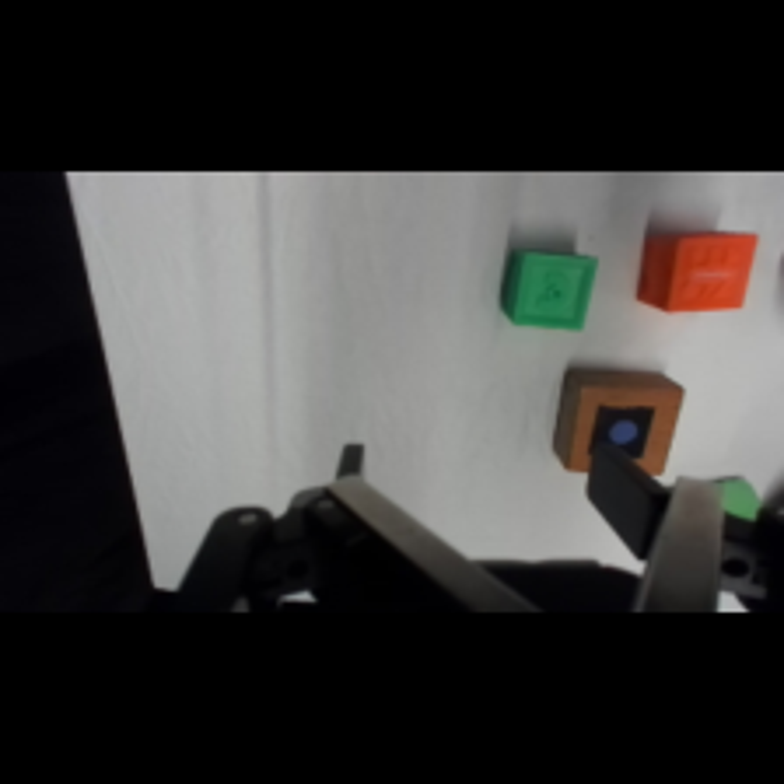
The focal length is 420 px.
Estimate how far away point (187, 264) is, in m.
0.39
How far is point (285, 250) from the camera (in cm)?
37.8
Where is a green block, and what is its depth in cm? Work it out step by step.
Position in the image: (551, 288)
Opposite edges: (540, 327), (553, 251)
Size in the image = √((553 − 540)² + (327 − 251)²) = 77 px
True size ≈ 5.8 cm
Distance = focal length × true size / size in the image = 420 × 5.8 / 77 = 31.6 cm
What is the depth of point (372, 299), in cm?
38.8
